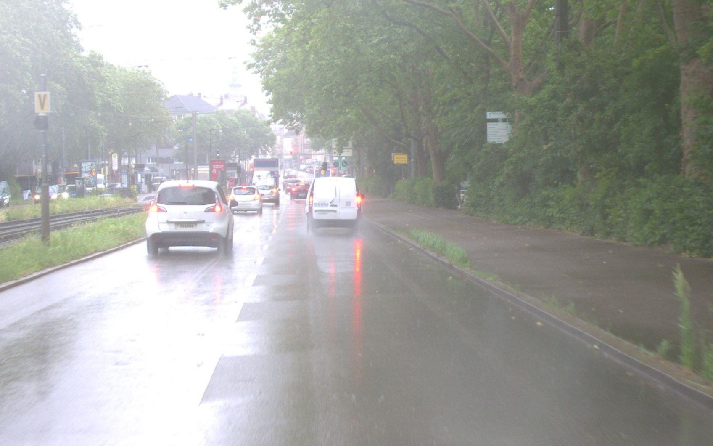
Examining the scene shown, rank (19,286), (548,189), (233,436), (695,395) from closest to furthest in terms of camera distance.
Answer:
1. (233,436)
2. (695,395)
3. (19,286)
4. (548,189)

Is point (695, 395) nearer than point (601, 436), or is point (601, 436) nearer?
point (601, 436)

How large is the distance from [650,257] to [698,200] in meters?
1.95

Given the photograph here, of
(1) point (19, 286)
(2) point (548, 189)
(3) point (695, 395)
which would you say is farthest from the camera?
(2) point (548, 189)

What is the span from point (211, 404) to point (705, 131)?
16.2 m

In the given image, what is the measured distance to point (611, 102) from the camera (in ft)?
112

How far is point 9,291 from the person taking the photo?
20020mm

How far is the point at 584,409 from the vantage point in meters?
10.1

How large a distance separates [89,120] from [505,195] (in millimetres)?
28230

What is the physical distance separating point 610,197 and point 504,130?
64.3 ft

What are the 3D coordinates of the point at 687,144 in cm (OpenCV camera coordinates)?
(675, -160, 2936)

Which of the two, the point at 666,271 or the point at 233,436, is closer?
the point at 233,436

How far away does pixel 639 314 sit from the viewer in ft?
52.1

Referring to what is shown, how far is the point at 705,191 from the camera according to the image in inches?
1072

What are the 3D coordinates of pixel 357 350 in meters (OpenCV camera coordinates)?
(0.01, 1.19, 13.62)

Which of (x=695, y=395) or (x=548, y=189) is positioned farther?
(x=548, y=189)

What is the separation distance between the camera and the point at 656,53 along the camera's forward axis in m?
29.9

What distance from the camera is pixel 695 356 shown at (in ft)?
36.6

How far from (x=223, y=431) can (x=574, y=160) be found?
31.3 meters

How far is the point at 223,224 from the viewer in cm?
3093

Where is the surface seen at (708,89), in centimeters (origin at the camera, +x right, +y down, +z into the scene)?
(667, -251, 2733)

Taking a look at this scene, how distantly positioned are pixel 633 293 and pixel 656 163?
1183cm

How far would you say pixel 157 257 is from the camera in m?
28.9
